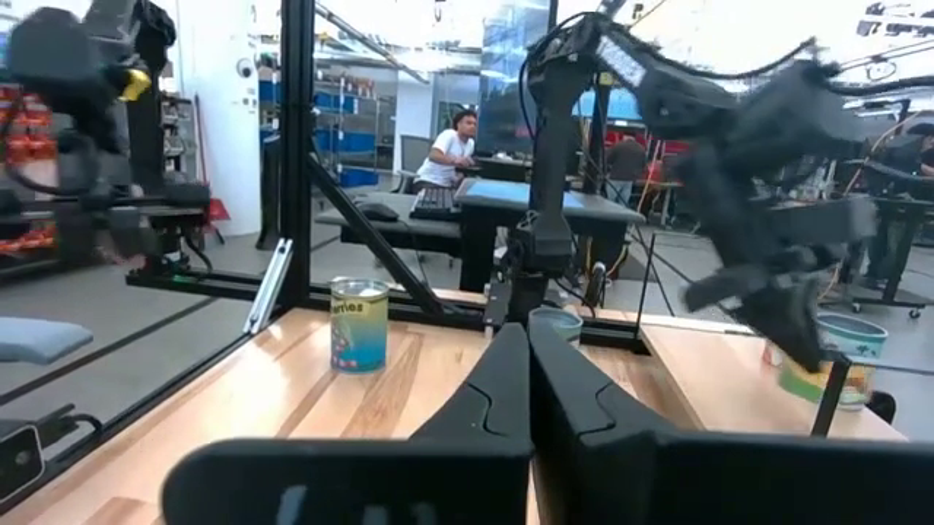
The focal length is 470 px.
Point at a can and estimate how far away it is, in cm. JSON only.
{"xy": [358, 293], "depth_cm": 55.0}
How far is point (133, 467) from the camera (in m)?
0.382
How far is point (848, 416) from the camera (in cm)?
47.8
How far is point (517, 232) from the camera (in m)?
0.697
